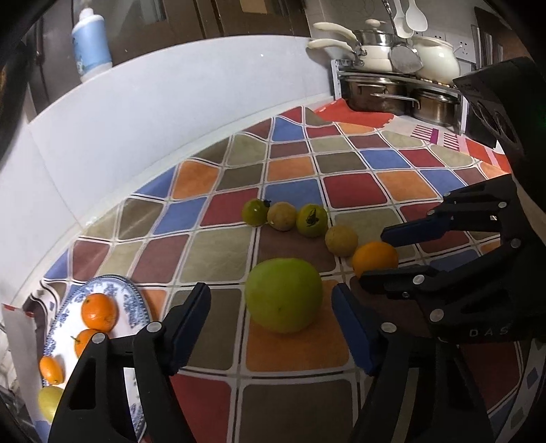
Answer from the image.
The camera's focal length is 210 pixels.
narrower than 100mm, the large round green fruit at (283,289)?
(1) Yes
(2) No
1
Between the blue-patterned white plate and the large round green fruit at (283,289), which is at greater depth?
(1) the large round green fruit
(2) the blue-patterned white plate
2
